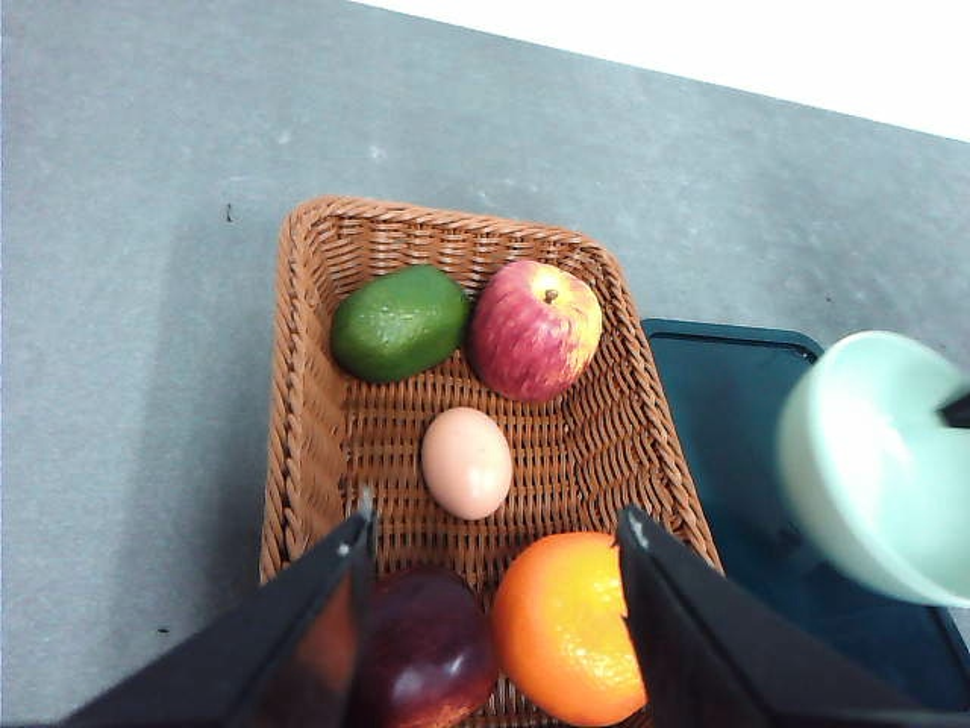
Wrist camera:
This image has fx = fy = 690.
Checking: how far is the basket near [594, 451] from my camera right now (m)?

roughly 0.380 m

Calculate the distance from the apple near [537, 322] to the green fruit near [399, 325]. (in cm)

roughly 7.0 cm

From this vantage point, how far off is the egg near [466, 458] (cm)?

roughly 32.8 cm

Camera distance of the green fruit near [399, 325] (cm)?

roughly 34.5 cm

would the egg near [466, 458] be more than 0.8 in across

yep

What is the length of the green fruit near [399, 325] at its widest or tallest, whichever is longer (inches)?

roughly 3.0 in

